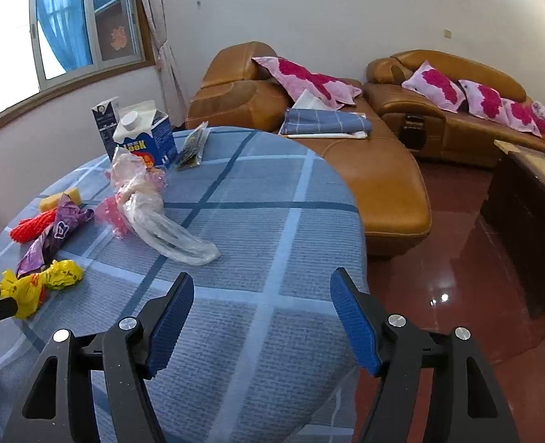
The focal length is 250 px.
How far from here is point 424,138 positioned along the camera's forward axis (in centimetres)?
139.4

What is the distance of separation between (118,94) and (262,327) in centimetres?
216.3

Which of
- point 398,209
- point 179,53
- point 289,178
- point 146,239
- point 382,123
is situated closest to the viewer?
point 146,239

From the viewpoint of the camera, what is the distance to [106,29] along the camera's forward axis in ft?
4.058

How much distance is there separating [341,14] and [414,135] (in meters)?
1.399

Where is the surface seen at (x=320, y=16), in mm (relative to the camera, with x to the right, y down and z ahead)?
(490, -1913, 1688)

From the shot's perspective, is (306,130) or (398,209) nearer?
(398,209)

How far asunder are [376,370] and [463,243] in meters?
1.303

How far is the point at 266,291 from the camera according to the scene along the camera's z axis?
0.160 m

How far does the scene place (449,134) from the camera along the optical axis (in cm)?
130.1

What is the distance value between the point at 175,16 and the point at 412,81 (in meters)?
2.385

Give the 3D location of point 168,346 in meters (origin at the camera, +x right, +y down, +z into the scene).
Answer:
(-0.038, 0.047, 0.078)

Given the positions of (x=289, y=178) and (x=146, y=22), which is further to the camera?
(x=146, y=22)

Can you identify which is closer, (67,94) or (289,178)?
(289,178)

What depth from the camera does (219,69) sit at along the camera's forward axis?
1190 millimetres

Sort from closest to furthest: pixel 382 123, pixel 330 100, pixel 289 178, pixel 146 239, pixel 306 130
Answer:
pixel 146 239, pixel 289 178, pixel 306 130, pixel 382 123, pixel 330 100

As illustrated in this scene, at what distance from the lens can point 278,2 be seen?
165.1cm

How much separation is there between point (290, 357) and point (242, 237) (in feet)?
0.370

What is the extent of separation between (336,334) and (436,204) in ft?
4.681

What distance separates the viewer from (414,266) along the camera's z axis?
0.916m

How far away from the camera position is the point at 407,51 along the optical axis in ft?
5.564

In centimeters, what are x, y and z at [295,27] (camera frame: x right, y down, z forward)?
(25.0, -183.6, 180.6)

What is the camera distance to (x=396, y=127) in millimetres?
1403
